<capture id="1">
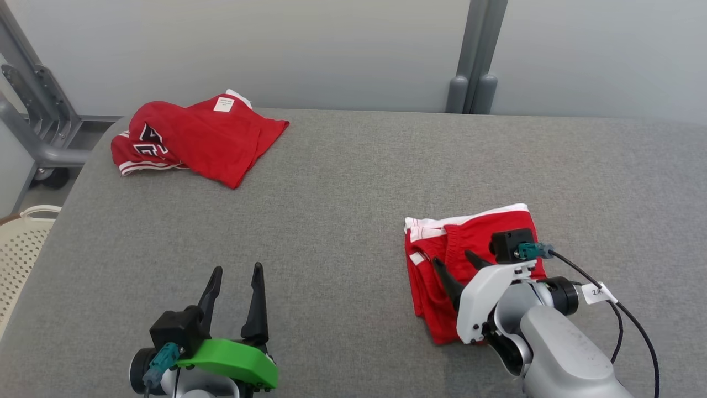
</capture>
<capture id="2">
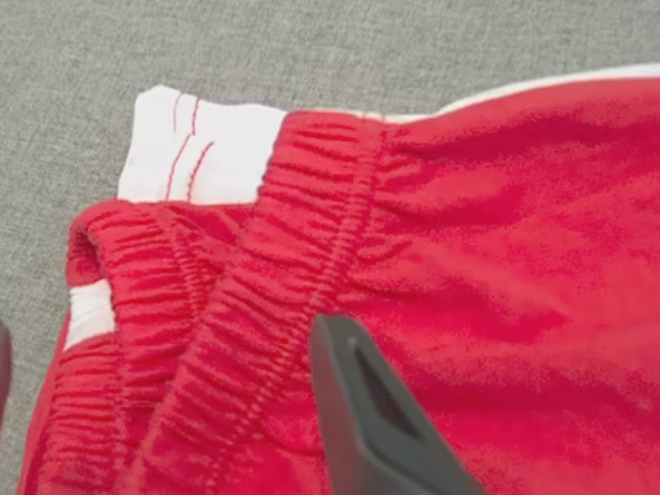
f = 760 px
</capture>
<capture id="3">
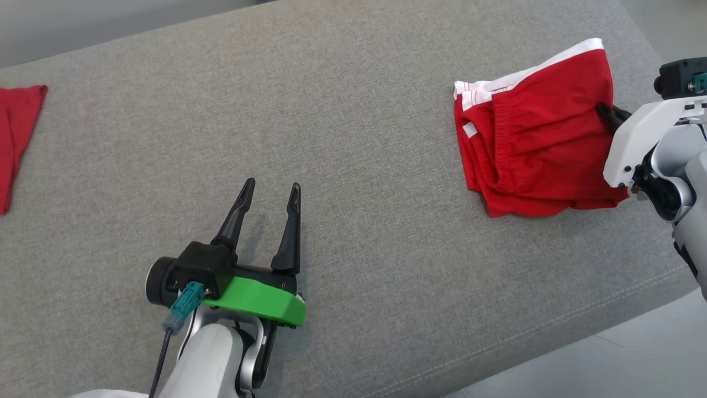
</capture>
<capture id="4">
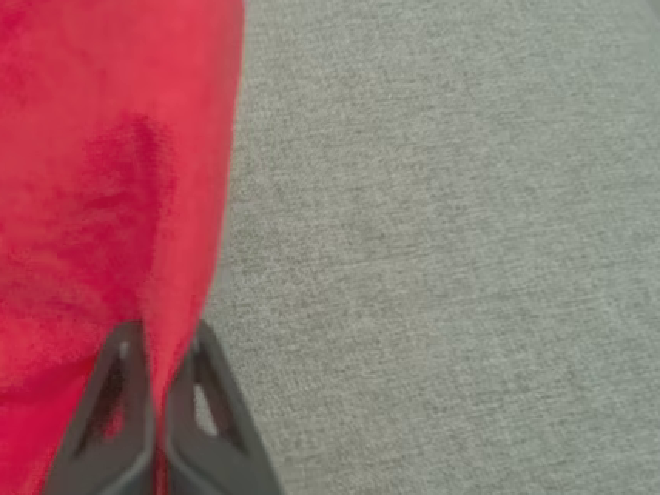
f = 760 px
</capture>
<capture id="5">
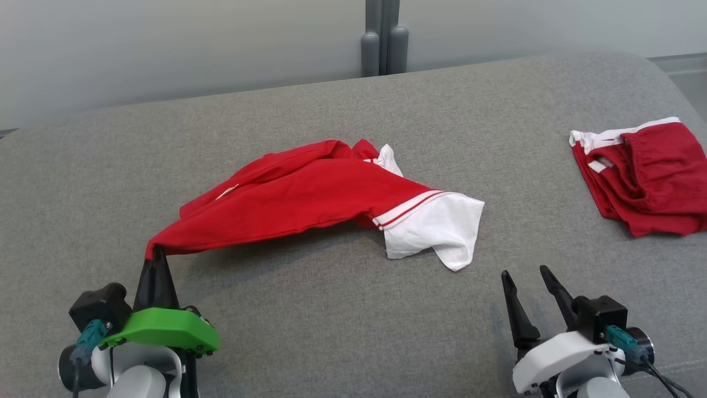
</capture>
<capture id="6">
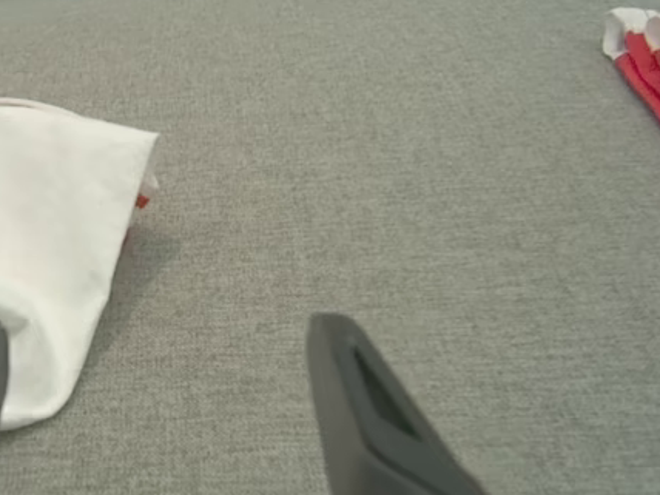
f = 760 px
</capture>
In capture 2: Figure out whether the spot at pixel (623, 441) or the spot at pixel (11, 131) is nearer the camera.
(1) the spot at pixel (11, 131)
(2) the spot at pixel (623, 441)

(2)

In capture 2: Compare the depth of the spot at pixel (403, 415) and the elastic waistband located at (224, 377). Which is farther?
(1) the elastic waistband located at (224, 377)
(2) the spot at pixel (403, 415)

(1)

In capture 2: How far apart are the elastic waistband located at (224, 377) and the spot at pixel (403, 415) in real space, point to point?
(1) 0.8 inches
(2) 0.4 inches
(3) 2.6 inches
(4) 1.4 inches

(4)

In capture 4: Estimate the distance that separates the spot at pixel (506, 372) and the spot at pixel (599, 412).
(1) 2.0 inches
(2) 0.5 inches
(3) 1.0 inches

(3)

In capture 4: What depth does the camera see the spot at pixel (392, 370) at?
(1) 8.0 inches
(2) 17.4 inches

(1)

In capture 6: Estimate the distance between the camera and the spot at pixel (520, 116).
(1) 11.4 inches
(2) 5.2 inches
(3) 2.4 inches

(1)

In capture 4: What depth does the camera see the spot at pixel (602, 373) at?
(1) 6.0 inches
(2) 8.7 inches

(2)

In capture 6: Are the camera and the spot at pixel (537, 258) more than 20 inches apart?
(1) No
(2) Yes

(1)

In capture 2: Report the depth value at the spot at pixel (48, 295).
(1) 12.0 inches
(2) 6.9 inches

(2)

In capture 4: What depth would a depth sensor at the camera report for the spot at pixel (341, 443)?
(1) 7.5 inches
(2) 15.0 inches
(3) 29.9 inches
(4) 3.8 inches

(1)

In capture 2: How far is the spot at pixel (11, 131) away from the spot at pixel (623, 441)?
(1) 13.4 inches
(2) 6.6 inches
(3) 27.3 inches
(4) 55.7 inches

(2)

